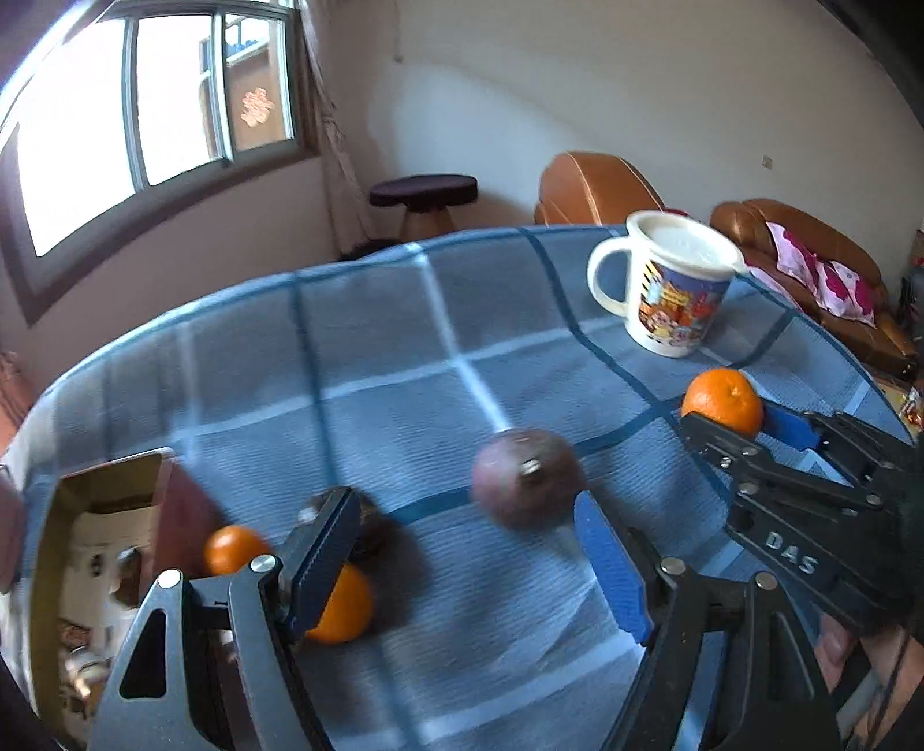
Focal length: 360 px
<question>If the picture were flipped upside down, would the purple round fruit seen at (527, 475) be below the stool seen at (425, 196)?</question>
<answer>no</answer>
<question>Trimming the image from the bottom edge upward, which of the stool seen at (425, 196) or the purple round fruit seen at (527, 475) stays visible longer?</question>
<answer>the stool</answer>
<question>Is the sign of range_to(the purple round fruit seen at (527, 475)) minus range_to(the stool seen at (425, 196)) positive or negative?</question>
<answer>negative</answer>
